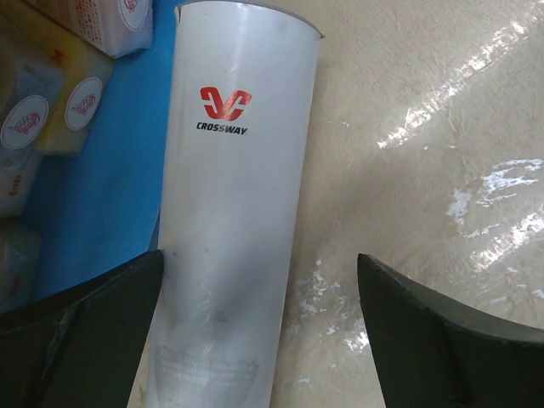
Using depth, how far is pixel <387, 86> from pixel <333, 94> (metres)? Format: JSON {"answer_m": 0.027}
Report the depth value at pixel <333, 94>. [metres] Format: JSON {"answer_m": 0.176}
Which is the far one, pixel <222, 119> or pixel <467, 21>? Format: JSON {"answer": "pixel <467, 21>"}
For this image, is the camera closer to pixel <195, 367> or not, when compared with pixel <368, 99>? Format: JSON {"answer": true}
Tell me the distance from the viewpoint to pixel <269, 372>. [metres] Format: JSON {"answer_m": 0.158}
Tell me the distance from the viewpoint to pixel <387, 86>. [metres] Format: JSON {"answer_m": 0.167}
